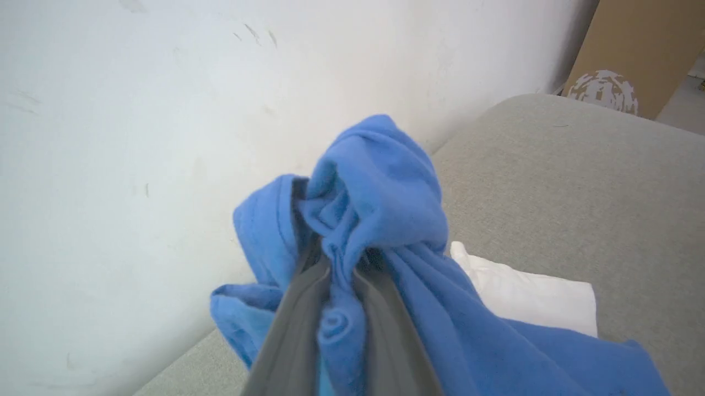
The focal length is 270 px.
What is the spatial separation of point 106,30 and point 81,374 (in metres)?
0.410

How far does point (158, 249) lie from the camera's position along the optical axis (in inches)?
12.20

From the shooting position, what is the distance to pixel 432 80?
0.467 metres

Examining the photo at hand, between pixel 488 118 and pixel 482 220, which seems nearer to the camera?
pixel 482 220

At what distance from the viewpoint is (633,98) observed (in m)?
0.709

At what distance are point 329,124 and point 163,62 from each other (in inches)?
7.80

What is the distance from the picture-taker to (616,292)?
0.718ft

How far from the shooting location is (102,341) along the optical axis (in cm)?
32.1

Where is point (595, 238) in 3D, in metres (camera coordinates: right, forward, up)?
(0.237, 0.256, -0.046)

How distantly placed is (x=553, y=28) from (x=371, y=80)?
2.062ft

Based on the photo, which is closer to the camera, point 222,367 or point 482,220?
point 222,367

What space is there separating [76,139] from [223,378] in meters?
0.235

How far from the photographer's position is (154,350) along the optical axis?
364 mm

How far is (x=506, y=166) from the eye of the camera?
346 mm

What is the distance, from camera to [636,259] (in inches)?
9.27

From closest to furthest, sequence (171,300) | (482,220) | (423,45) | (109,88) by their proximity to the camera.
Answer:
(109,88) → (482,220) → (171,300) → (423,45)

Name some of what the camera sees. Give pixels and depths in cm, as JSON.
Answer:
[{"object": "pale wall", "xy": [138, 110], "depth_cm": 23.0}]

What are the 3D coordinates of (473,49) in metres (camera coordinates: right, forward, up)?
(0.228, 0.498, 0.263)
